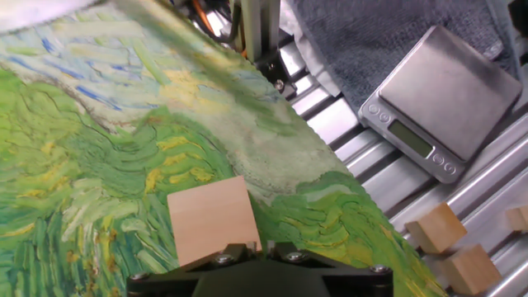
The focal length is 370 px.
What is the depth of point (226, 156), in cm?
34.9
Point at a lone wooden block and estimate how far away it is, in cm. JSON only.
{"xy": [214, 219], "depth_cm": 27.9}
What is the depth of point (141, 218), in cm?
33.5
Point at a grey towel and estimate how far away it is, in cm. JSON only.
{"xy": [362, 41], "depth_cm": 37.4}
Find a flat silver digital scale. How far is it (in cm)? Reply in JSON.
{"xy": [436, 98], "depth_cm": 35.0}
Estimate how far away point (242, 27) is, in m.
0.306
